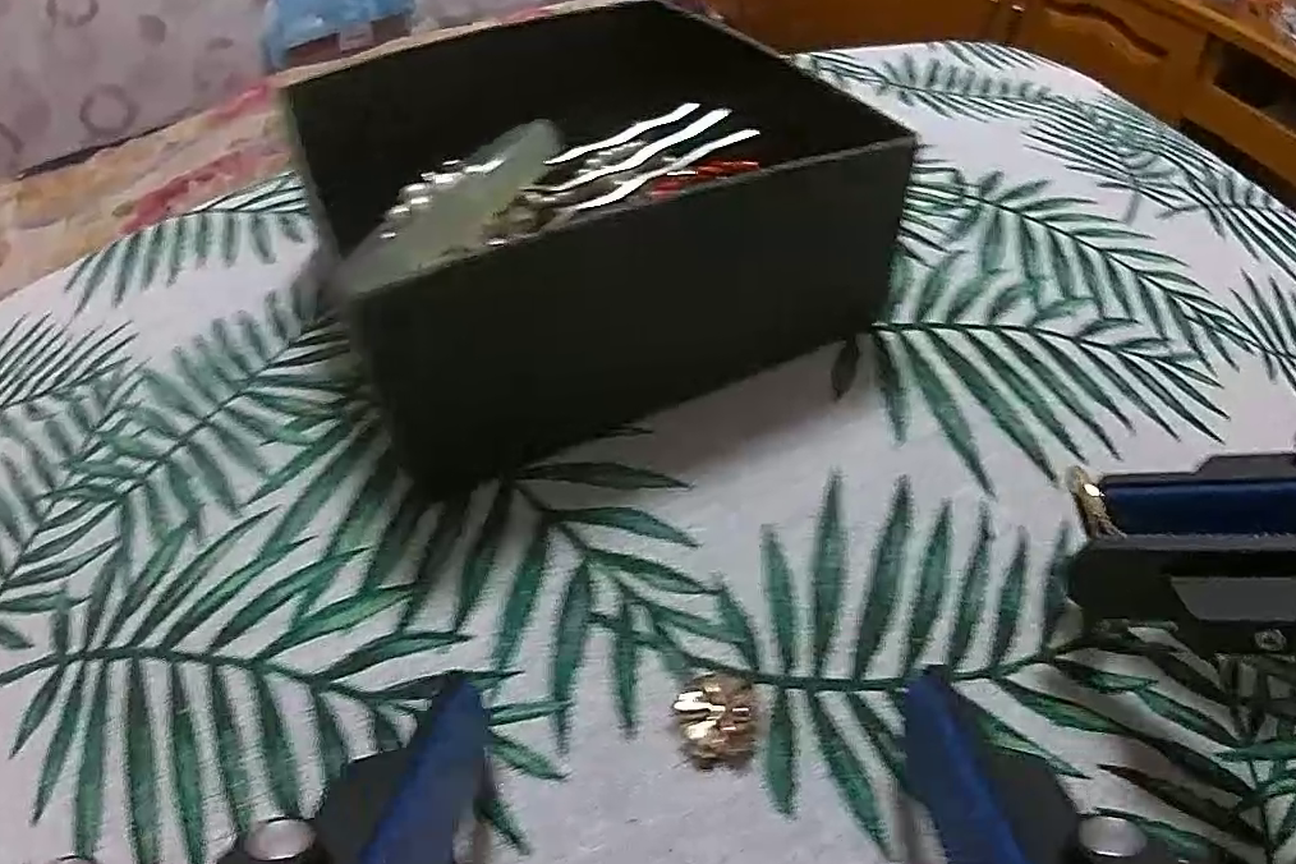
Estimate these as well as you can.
Input: vertically in the picture, does the small gold flower charm go down or up to reach the black box at [648, 330]?
Output: up
Input: Does the small gold flower charm have a width below 4 cm?
Output: yes
